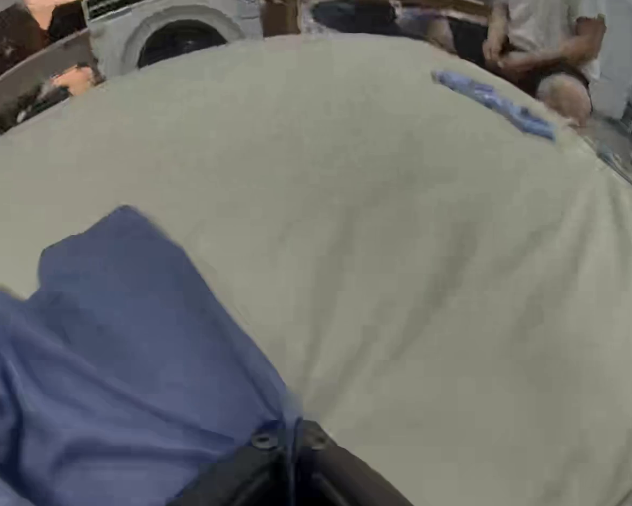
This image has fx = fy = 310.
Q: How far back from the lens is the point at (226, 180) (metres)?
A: About 0.20 metres from the camera.
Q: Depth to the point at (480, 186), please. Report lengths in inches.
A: Around 8 inches.
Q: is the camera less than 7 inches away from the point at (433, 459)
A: yes
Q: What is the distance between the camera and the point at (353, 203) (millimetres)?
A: The camera is 180 millimetres from the point at (353, 203).
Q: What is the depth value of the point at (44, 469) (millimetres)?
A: Estimated at 68 millimetres.
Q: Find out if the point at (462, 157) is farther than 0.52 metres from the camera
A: no
